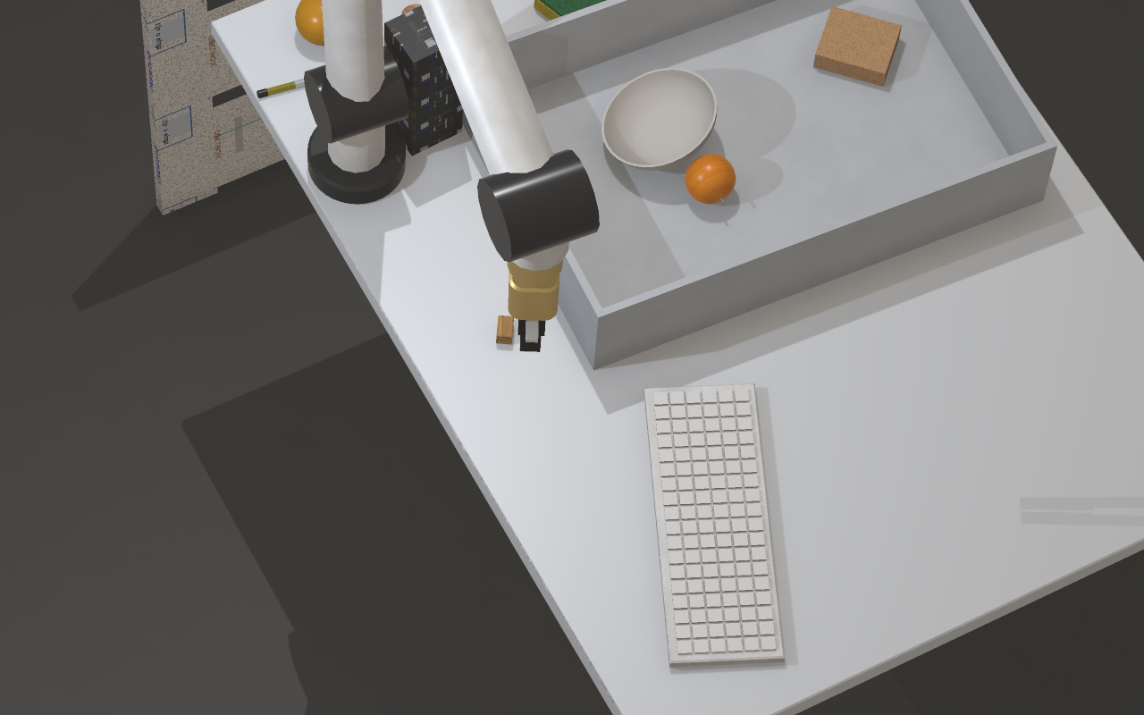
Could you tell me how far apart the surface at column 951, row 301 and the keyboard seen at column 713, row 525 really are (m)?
About 0.43 meters apart.
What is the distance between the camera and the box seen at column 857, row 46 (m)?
I'd estimate 5.09 meters.
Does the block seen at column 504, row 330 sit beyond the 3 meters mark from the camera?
Yes.
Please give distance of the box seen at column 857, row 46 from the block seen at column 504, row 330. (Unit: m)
Approximately 0.59 meters.
